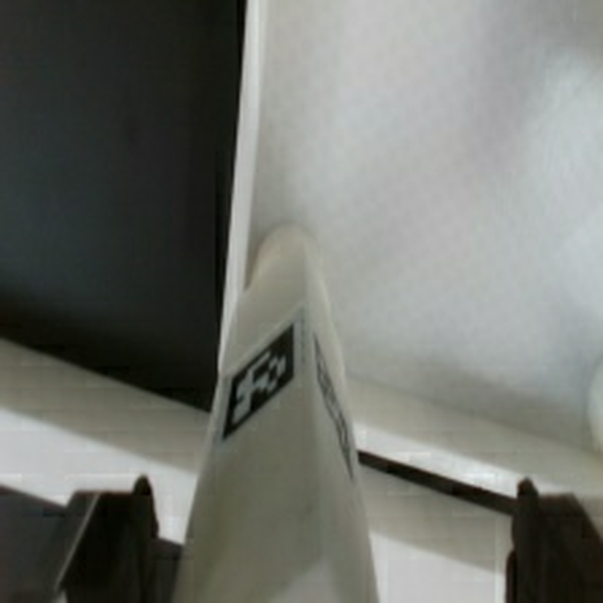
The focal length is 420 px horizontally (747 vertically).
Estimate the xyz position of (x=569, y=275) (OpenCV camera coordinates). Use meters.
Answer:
(0.119, -0.005, 0.192)

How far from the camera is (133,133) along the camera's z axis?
176mm

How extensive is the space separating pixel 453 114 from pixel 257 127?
8.1 cm

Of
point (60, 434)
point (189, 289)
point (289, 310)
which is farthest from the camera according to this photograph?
point (189, 289)

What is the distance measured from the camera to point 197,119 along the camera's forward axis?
17.6cm

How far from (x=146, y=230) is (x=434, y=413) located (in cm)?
13.8

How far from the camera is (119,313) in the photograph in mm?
191

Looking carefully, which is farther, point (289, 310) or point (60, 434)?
point (60, 434)

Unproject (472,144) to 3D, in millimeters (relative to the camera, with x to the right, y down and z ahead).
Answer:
(70, -36, 179)

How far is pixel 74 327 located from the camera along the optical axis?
0.627 feet

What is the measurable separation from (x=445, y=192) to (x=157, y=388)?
0.139m

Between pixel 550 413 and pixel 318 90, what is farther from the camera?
pixel 550 413

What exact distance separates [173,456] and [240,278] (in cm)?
5.2

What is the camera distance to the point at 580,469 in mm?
204

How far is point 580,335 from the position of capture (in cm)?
19.8

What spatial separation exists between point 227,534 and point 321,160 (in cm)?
11.7

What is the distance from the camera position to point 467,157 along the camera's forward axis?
180mm

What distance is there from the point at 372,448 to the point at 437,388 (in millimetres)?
38

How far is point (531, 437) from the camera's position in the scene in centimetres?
20.5

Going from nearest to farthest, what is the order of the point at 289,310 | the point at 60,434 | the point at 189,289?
the point at 289,310 < the point at 60,434 < the point at 189,289

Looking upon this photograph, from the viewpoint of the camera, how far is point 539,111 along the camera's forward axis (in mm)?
178

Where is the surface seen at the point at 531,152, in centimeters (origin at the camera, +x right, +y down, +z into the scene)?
(9.6, -3.4, 18.1)

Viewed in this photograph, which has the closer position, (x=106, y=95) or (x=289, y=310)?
(x=289, y=310)
